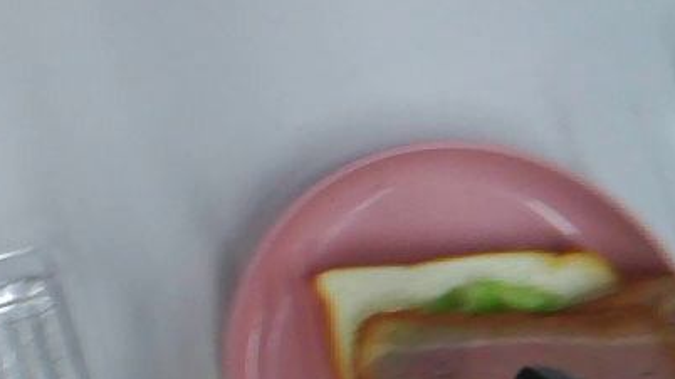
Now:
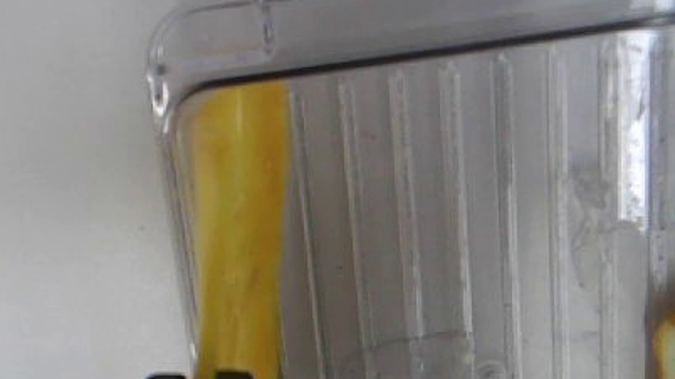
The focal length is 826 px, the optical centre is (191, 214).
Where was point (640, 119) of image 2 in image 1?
[11, 355]
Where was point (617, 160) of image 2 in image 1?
[5, 377]
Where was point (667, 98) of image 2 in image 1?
[21, 342]
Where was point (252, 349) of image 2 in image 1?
out of view
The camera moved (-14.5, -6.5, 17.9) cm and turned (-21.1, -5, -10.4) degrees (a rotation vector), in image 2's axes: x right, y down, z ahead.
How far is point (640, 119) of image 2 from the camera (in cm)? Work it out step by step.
Match in image 1: (11, 355)
Lens distortion: small
Without the rotation = (11, 355) rotated by (21.1, 5, 10.4) degrees = (89, 20)
Parallax in x = 89 - 640 = -551 px
Pixels from centre = 89 - 191 = -102 px
Depth = (focal length * move right - pixels from centre * move ahead) / parallax = (826 * (-14.5) - (-102) * 17.9) / (-551) = (-11977 - (-1825.8)) / (-551) = -10151.2 / (-551) = 18.4 cm
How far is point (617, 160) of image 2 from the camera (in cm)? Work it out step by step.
Match in image 1: (5, 377)
Lens distortion: small
Without the rotation = (5, 377) rotated by (21.1, 5, 10.4) degrees = (81, 41)
Parallax in x = 81 - 617 = -536 px
Pixels from centre = 81 - 191 = -110 px
Depth = (focal length * move right - pixels from centre * move ahead) / parallax = (826 * (-14.5) - (-110) * 17.9) / (-536) = (-11977 - (-1969)) / (-536) = -10008 / (-536) = 18.7 cm
